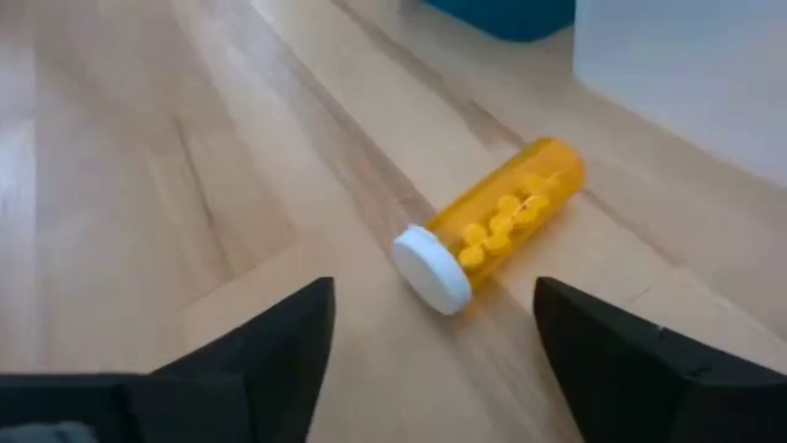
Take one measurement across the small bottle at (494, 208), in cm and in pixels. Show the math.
Real span ≈ 6.0 cm
Edge pixels: (414, 289), (561, 142)
Apparent span = √((561 - 414)² + (289 - 142)²) = 208 px
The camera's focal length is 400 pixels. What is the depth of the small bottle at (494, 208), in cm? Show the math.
Depth = focal length · real span / apparent span = 400 · 6.0 / 208 = 11.5 cm
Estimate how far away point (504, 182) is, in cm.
11.1
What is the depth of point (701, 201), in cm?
13.3
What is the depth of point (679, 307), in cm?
11.4
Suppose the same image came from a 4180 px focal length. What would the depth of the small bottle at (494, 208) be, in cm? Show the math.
Depth = focal length · real span / apparent span = 4180 · 6.0 / 208 = 120.6 cm
